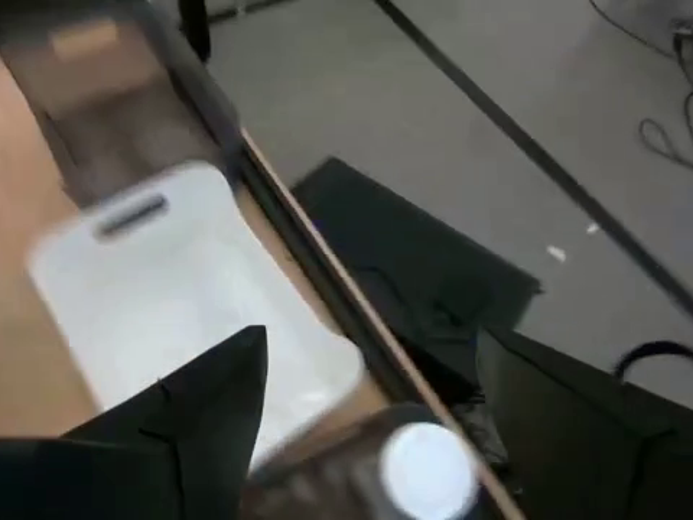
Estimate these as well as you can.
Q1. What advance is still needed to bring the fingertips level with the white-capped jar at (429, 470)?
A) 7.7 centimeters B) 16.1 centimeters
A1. A

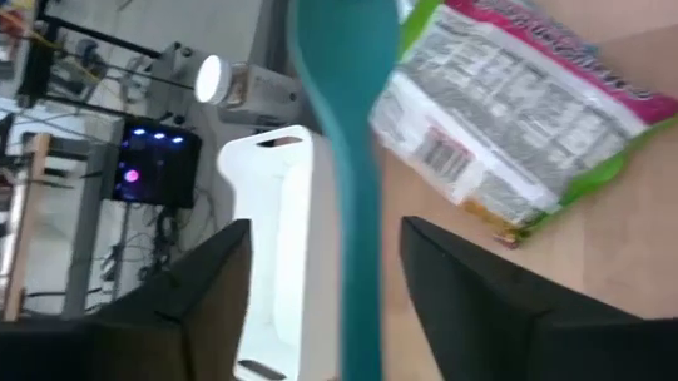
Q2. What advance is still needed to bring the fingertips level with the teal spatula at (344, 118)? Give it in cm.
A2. 0.5 centimeters

